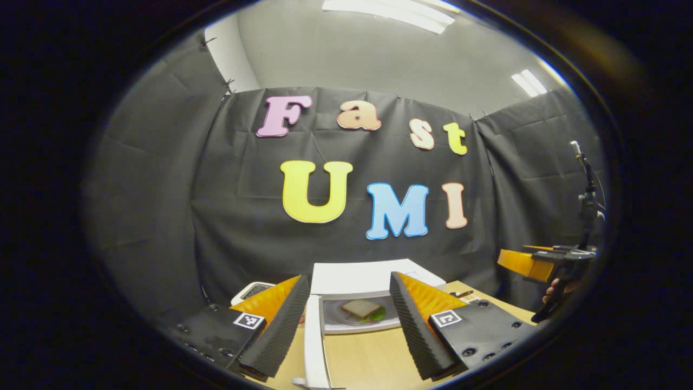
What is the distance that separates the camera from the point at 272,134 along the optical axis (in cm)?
81.8

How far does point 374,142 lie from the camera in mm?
896

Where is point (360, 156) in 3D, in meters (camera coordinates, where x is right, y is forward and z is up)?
(0.070, 0.874, 0.253)

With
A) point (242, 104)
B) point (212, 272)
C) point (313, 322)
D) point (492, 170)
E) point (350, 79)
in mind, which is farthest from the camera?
point (350, 79)

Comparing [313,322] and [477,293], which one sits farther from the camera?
[477,293]

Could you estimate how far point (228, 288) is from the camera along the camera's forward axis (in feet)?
2.037

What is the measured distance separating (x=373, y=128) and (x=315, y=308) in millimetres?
977

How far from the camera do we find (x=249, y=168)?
75.5 cm

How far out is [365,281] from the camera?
0.503m

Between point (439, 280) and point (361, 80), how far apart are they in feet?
8.095

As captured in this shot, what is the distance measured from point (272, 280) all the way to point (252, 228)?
0.298m

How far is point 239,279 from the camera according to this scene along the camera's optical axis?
64.9cm

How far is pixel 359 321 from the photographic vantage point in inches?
20.13

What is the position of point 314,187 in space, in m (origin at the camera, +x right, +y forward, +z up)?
(-0.153, 0.813, 0.065)

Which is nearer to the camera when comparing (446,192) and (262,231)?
(262,231)

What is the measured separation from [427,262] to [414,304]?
2.976 feet

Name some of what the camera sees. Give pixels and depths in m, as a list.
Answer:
- white microwave (373, 274): 0.556 m
- sandwich (361, 310): 0.557 m

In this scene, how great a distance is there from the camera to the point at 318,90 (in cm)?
90.5
